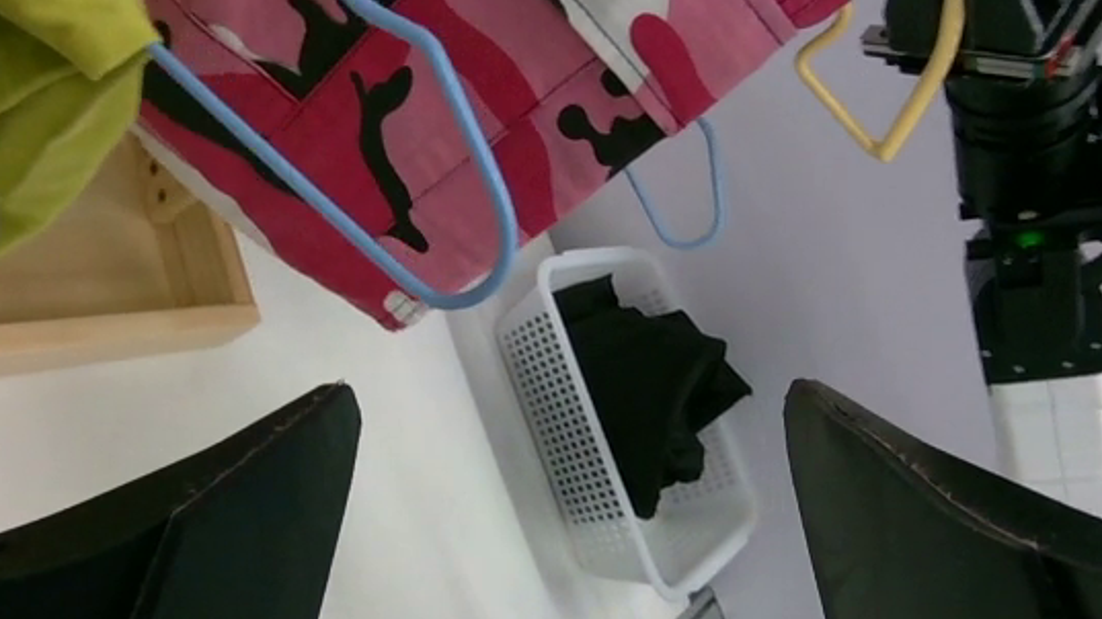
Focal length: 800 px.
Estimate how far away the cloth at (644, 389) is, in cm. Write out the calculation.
Physical size ~ 13.5 cm
Opposite edges: (596, 408), (724, 358)
Size in pixels = sqrt((724 - 596)**2 + (408 - 358)**2) = 137 px
Depth = focal length * physical size / size in pixels = 800 * 13.5 / 137 = 78.8 cm
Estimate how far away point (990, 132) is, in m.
0.342
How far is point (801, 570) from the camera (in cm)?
91.9
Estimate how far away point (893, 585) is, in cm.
9.8
